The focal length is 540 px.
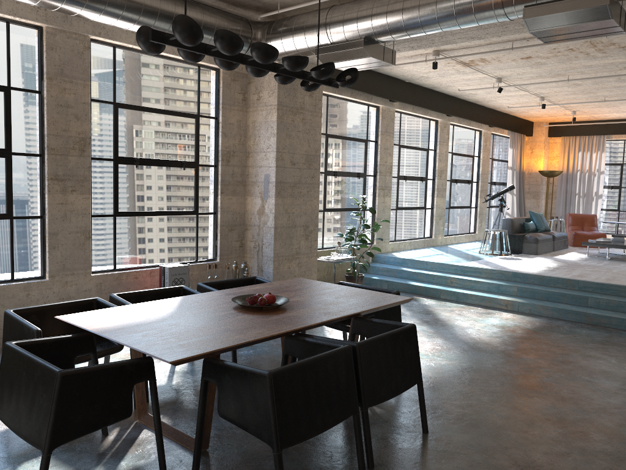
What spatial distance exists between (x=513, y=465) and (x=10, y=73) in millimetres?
5430

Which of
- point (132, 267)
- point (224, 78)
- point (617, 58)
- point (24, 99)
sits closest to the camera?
point (24, 99)

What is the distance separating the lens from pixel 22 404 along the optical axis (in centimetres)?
281

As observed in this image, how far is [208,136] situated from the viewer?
705cm

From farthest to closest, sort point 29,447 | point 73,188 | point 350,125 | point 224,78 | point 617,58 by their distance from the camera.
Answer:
1. point 350,125
2. point 617,58
3. point 224,78
4. point 73,188
5. point 29,447

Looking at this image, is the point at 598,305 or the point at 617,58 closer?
the point at 598,305

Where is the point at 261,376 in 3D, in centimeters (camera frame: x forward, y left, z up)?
(272, 26, -71)

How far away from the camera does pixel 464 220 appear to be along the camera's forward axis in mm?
13040

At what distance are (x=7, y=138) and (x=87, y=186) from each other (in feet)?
2.90

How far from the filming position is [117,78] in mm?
6040

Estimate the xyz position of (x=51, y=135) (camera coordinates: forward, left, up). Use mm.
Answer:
(5478, 2641, 1004)

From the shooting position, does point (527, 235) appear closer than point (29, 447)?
No

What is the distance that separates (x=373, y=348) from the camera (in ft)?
11.0

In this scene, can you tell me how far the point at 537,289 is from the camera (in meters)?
7.75

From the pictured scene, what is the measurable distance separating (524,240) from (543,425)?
738 cm

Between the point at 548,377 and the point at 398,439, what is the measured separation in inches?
80.0

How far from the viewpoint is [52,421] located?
2.60 meters

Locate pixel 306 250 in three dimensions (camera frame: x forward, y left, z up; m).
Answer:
(7.73, 0.09, -0.22)

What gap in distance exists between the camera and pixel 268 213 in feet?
23.8

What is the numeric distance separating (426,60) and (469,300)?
3.63m

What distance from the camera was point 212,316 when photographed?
3.70 m

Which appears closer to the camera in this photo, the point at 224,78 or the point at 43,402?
the point at 43,402

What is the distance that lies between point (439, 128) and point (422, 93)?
132cm
